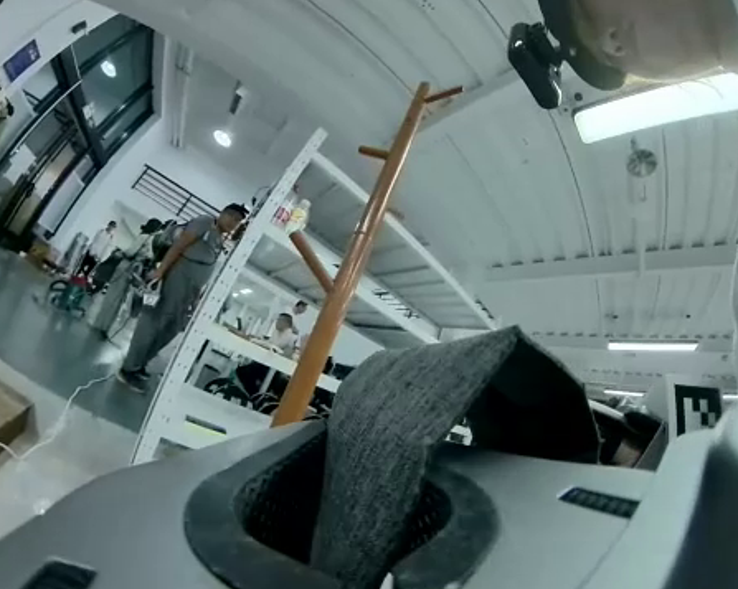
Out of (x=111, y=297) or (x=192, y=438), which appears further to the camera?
(x=111, y=297)

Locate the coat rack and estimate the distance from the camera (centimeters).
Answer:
[357,268], 32.1 centimeters

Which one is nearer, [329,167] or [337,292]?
[337,292]

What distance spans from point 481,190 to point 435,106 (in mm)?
824

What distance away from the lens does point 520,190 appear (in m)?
1.863

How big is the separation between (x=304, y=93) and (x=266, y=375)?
251.2 cm

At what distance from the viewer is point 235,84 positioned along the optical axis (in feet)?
10.683

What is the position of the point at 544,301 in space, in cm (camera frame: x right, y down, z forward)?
(237.2, 7.5, 310.7)

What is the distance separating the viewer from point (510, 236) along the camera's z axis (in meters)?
2.372

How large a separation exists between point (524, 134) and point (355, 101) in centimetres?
120.6

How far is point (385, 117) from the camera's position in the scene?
5.521 ft

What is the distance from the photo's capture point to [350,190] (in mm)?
1082

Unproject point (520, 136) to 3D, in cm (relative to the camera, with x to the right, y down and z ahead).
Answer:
(106.8, -107.8, 146.1)

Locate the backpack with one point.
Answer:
(415, 408)

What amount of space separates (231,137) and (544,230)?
233.12 inches

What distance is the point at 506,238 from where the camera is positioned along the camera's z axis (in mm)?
2426

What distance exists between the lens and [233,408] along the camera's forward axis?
1.097 metres

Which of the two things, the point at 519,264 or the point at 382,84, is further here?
the point at 519,264

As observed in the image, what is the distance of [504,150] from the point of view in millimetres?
1617
